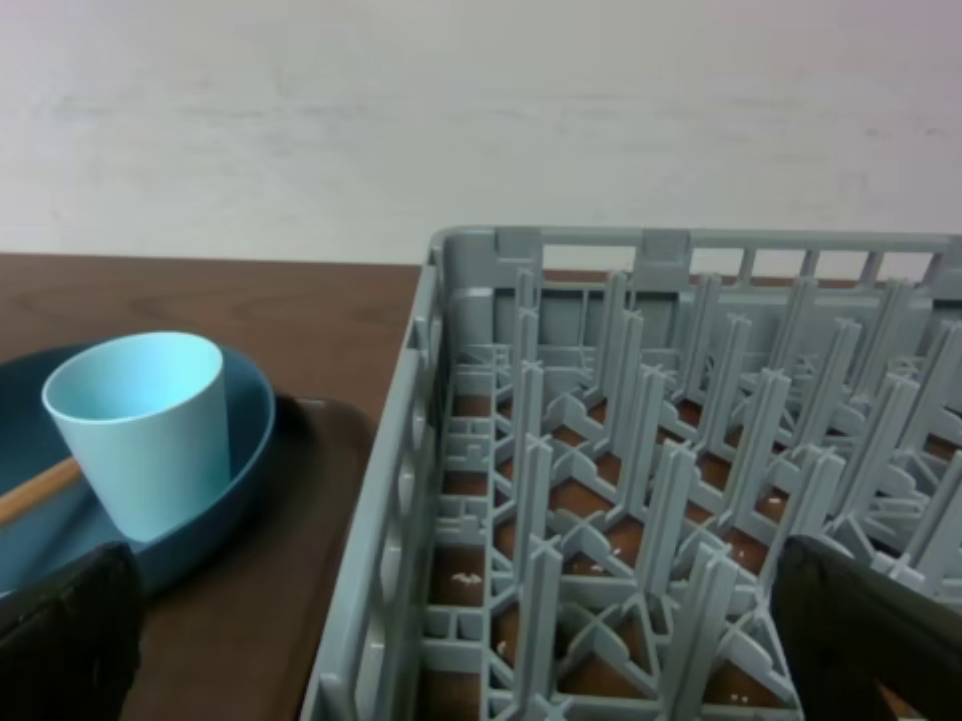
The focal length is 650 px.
To put the light blue cup at the image centre by turning the camera, should the camera turn left or right?
Left
If the robot was trying to centre the light blue cup, did its aim overshoot to the right?
Yes
